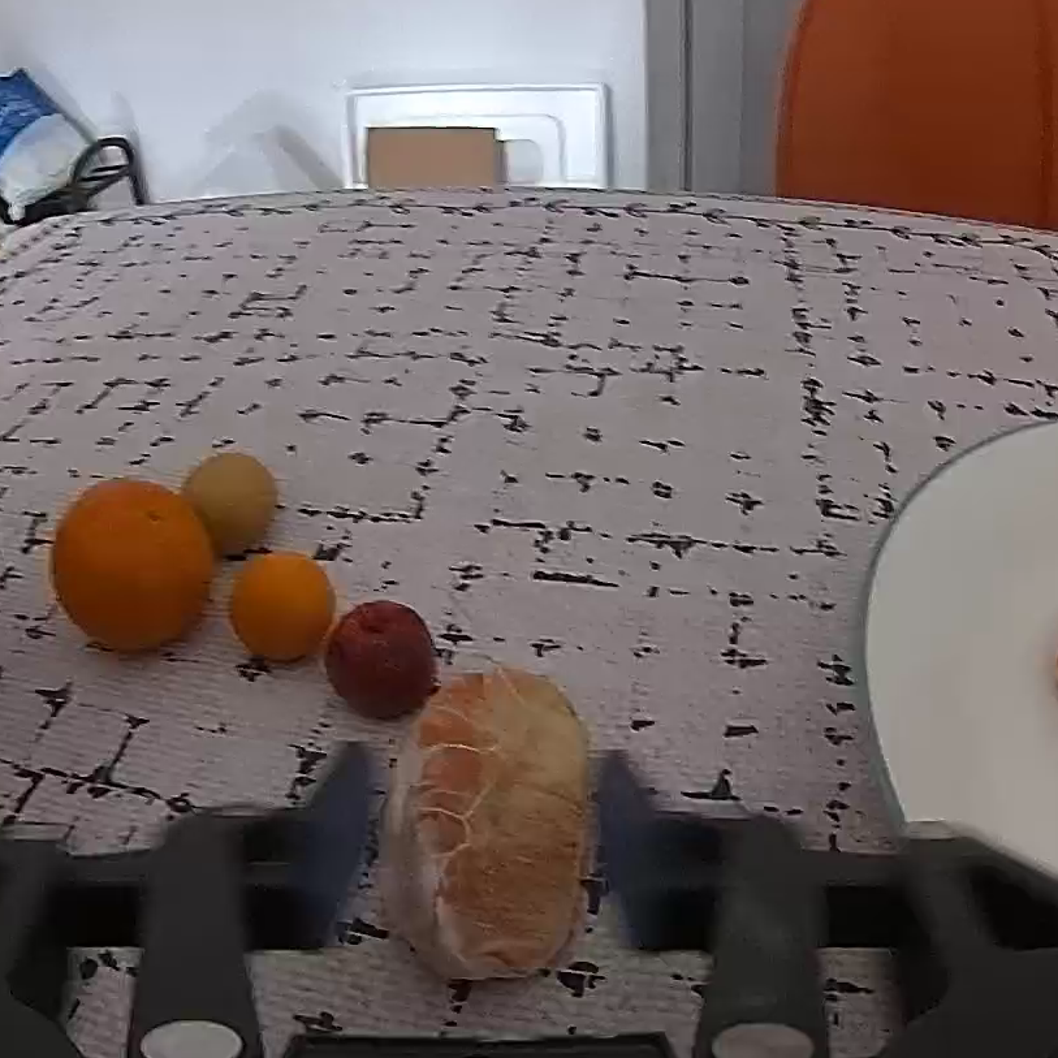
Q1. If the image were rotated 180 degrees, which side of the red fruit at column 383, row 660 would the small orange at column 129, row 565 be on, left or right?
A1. right

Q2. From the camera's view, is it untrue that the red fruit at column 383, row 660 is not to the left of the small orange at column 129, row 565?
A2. no

